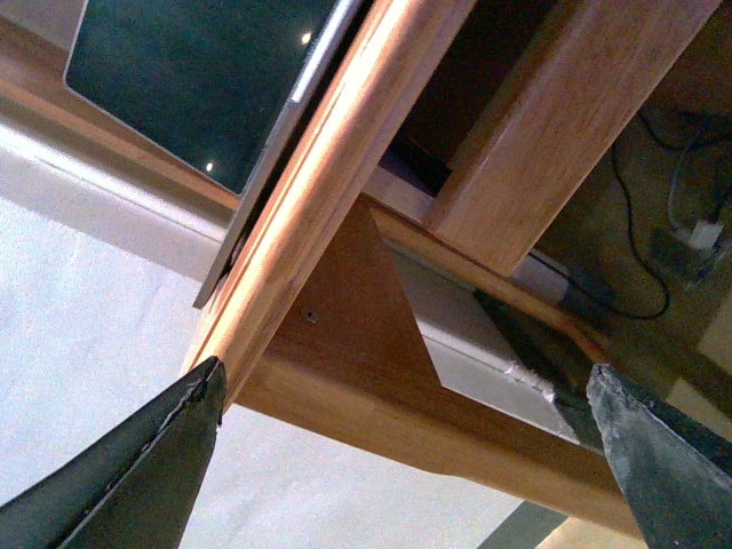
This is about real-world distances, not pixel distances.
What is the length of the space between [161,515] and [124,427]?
0.016 metres

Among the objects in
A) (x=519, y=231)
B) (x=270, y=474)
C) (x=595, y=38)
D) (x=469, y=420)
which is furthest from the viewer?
(x=270, y=474)

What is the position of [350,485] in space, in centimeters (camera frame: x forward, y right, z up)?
(67.4, -2.2, -30.3)

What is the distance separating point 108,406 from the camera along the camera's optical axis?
21.89 inches

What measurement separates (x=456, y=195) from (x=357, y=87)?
5.8 centimetres

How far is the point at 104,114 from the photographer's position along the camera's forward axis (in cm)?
43.0

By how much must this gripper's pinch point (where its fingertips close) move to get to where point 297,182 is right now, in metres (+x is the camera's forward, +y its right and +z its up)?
(0.070, -0.034, 0.058)

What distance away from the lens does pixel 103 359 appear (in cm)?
52.8

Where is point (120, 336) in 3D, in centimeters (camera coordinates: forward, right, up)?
(51.8, -27.9, -6.4)

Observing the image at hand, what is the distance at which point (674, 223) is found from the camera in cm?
81.0

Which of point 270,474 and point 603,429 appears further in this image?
point 270,474

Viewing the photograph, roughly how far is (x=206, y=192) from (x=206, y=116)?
0.077 meters

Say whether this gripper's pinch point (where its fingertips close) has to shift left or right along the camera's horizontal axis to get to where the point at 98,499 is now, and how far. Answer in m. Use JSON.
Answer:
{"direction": "left", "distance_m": 0.045}

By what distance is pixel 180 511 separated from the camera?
0.082 m

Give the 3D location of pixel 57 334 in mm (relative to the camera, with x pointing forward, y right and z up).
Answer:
(506, -344, -60)

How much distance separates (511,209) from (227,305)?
0.413ft

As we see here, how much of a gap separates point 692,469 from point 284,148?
0.631 feet

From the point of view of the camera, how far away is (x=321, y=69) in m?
0.193

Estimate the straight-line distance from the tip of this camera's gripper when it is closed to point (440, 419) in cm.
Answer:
18.4

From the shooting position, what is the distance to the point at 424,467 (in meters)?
0.278

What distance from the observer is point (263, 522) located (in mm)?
683

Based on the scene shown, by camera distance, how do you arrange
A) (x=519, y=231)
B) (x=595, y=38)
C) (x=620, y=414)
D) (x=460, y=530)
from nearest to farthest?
(x=620, y=414) < (x=595, y=38) < (x=519, y=231) < (x=460, y=530)

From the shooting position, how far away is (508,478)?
292 millimetres

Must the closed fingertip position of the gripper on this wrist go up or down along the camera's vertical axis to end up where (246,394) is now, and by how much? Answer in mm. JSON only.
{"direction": "down", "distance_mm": 37}

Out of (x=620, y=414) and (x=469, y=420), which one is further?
(x=469, y=420)

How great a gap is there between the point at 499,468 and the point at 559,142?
20.4 centimetres

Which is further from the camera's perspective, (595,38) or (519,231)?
(519,231)
